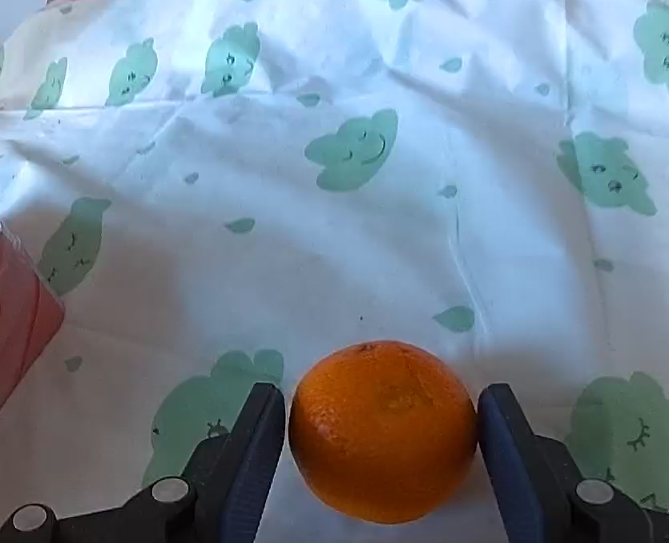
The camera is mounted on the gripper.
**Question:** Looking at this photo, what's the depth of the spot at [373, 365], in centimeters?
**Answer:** 10.9 cm

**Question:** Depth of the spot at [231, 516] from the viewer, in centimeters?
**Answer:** 7.5 cm

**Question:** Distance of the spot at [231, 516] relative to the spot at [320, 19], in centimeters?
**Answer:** 29.8 cm

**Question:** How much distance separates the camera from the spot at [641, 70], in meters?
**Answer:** 0.227 m

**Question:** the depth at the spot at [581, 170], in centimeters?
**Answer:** 20.4 cm

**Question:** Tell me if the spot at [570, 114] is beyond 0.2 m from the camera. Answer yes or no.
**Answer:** yes

